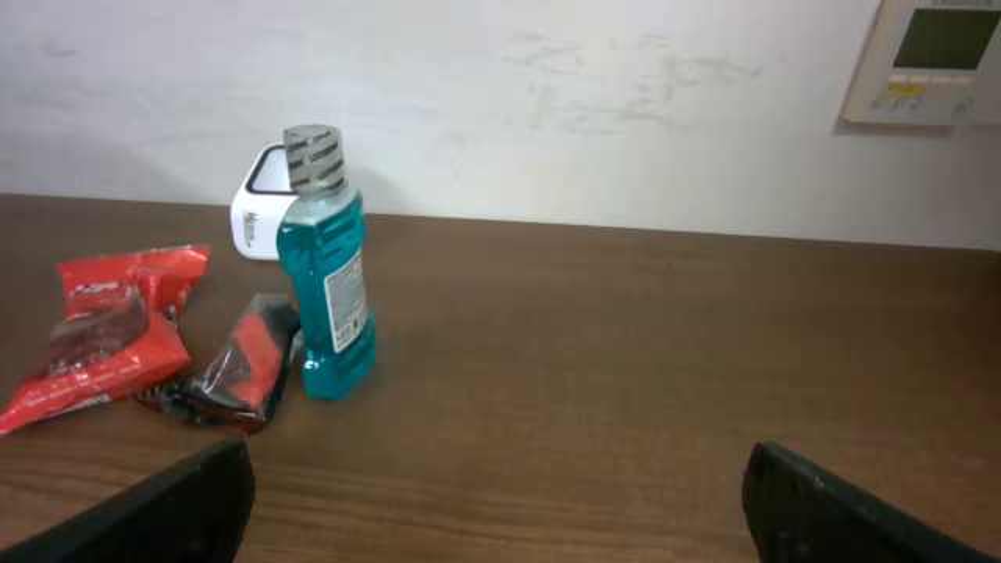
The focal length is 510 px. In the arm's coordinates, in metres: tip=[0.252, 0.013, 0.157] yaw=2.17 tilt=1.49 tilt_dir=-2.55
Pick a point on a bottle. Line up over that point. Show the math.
Bottle: pixel (321, 232)
Spot straight below the gripper: below the image
Offset right in the image ≈ -0.099 m
Offset up in the image ≈ 0.197 m
Image right, in the arm's axes = (cos(yaw), sin(yaw)) = (cos(2.17), sin(2.17)) = (-0.564, 0.826)
Image up, in the arm's axes = (-sin(yaw), cos(yaw)) = (-0.826, -0.564)
Move = offset right × image right + offset up × image up = -0.099 × (-0.564, 0.826) + 0.197 × (-0.826, -0.564) = (-0.107, -0.193) m
Goal = tip + move = (0.252, 0.013) + (-0.107, -0.193) = (0.145, -0.180) m
Length of the move = √((-0.107)² + (-0.193)²) = 0.221 m
Lined up to begin with (within 0.02 m)? 0.221 ≥ 0.02, so no
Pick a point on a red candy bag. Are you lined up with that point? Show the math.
Red candy bag: pixel (116, 352)
Spot straight below the gripper: below the image
Offset right in the image ≈ -0.242 m
Offset up in the image ≈ 0.192 m
Image right, in the arm's axes = (cos(yaw), sin(yaw)) = (cos(2.17), sin(2.17)) = (-0.564, 0.826)
Image up, in the arm's axes = (-sin(yaw), cos(yaw)) = (-0.826, -0.564)
Move = offset right × image right + offset up × image up = -0.242 × (-0.564, 0.826) + 0.192 × (-0.826, -0.564) = (-0.022, -0.308) m
Goal = tip + move = (0.252, 0.013) + (-0.022, -0.308) = (0.230, -0.295) m
Length of the move = √((-0.022)² + (-0.308)²) = 0.309 m
Lined up (within 0.02 m)? 0.309 ≥ 0.02, so no
